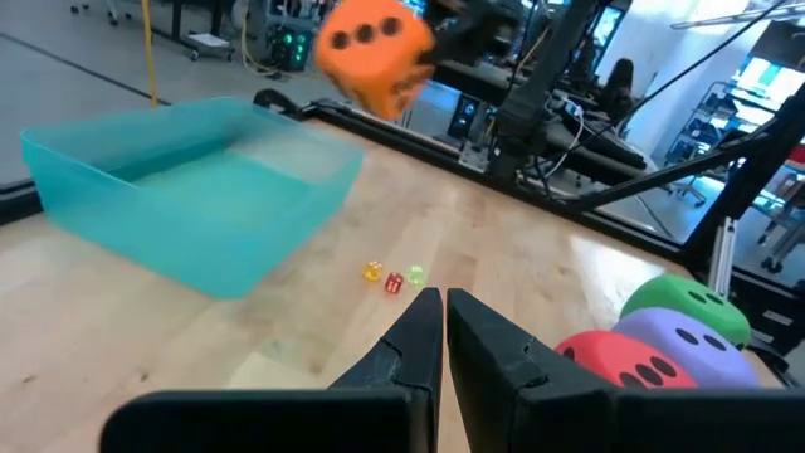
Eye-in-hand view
<question>With the camera's leftward direction counted as positive, is the sideways correction the gripper needs to line up with the purple die near (x=667, y=329) negative or positive?</question>
<answer>negative</answer>
<question>Should someone who says the purple die near (x=667, y=329) appears left of the gripper in the wrist camera view be corrected?</question>
<answer>yes</answer>
